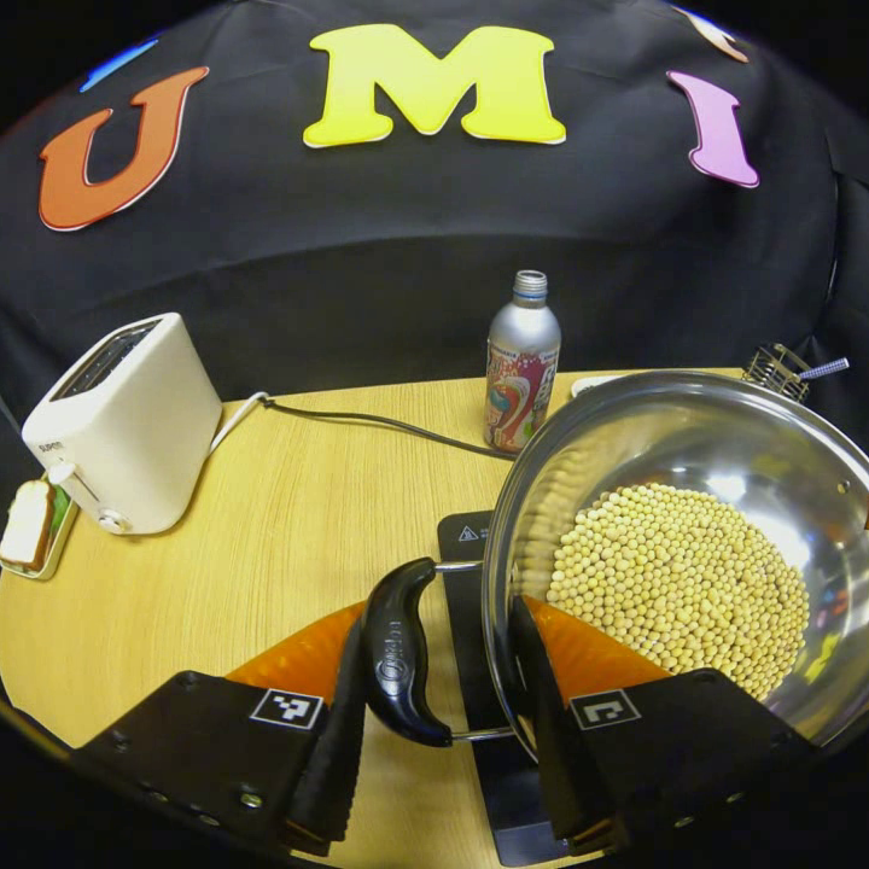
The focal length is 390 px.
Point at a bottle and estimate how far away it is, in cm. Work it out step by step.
Location: (522, 362)
Edge pixels: (487, 361), (556, 363)
Apparent span = √((556 − 487)² + (363 − 361)²) = 69 px
Physical span ≈ 5.3 cm
Distance from the camera = focal length × physical span ÷ apparent span = 390 × 5.3 ÷ 69 = 30.0 cm
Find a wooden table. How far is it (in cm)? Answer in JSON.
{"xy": [268, 543], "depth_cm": 27.5}
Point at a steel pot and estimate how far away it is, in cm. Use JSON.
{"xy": [725, 447], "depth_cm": 19.1}
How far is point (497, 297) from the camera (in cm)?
50.5
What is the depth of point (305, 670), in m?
0.079
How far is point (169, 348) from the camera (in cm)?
28.5
